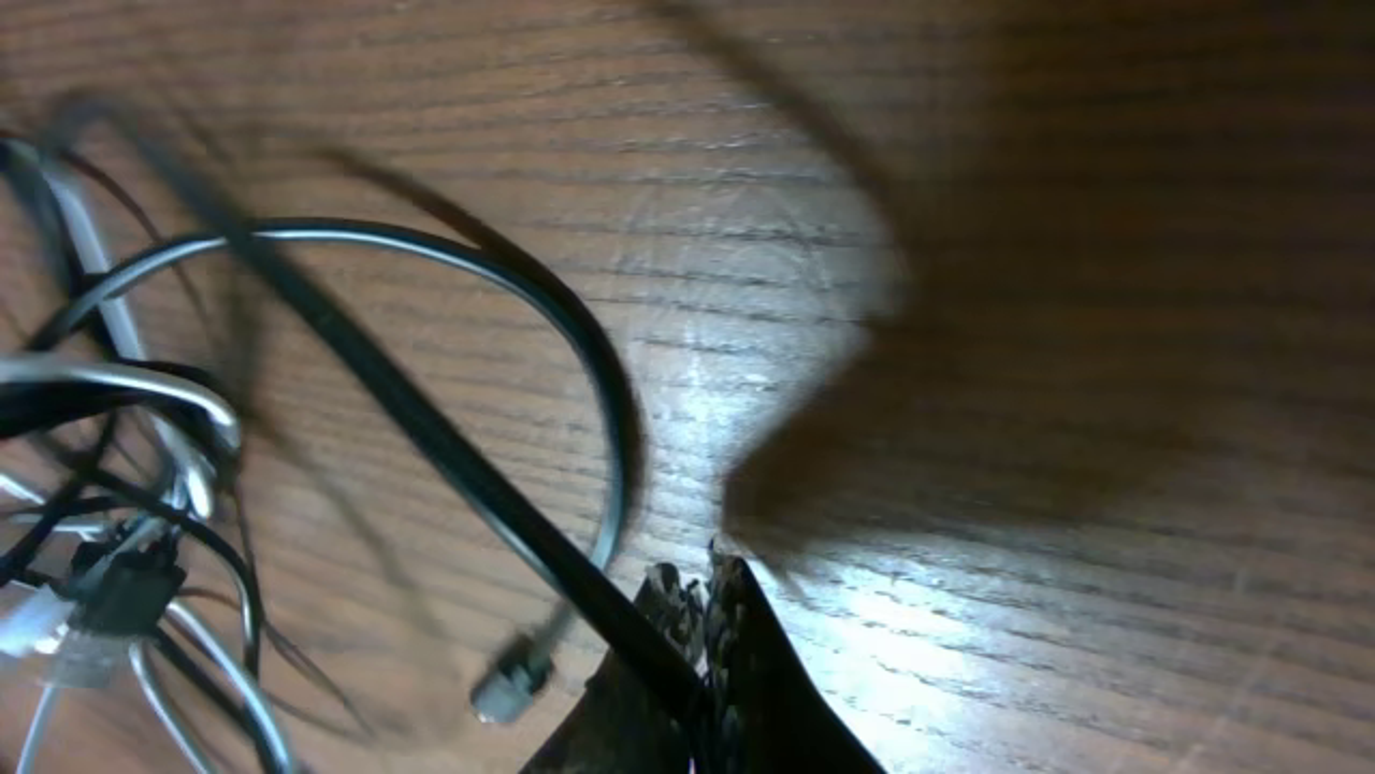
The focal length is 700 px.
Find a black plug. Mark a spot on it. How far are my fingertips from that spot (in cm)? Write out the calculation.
Where the fingertips would meet: pixel (679, 640), depth ≈ 9.5 cm
Black plug: pixel (503, 695), depth ≈ 14.0 cm
Ahead = object depth - fingertip depth = 14.0 - 9.5 = 4.5 cm
Right of the fingertips ≈ -3.5 cm
Down from the fingertips ≈ 2.8 cm
Total distance = √(ahead² + right² + down²) = √(4.5² + (-3.5)² + 2.8²) = 6.4 cm
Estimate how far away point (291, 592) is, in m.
0.160
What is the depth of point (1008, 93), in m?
0.071
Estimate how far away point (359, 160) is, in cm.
10.7
